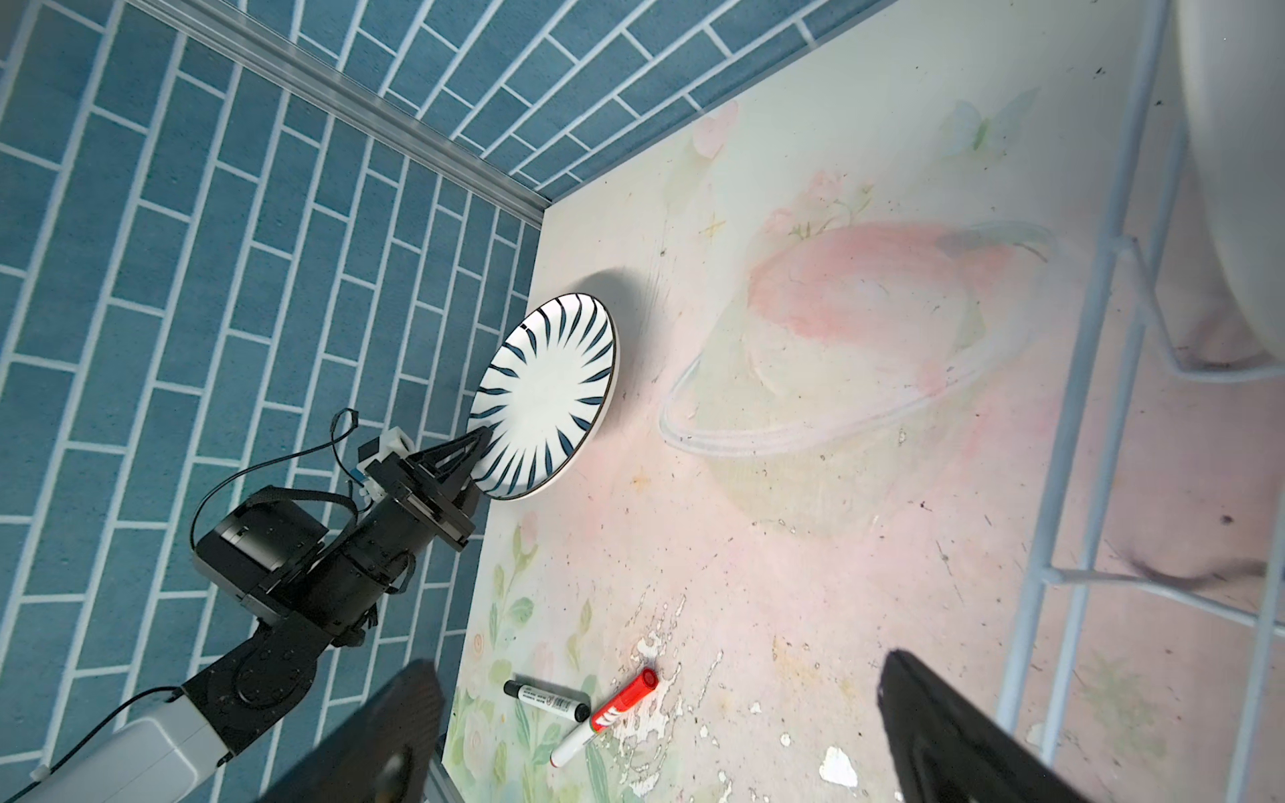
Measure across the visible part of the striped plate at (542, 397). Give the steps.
Real size ≈ 20.2 cm
Opposite edges: (485, 492), (598, 300)
Size in the image = √((598 - 485)² + (492 - 300)²) = 223 px
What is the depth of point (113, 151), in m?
0.421
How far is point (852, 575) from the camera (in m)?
0.266
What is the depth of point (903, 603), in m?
0.245
